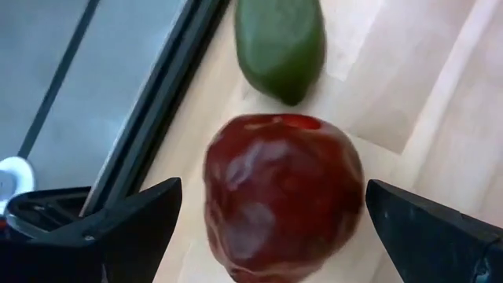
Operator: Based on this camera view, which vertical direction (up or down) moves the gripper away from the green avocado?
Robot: Down
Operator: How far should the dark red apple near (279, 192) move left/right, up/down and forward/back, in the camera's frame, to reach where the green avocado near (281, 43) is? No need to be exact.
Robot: Right: 1 cm, then up: 7 cm, then forward: 4 cm
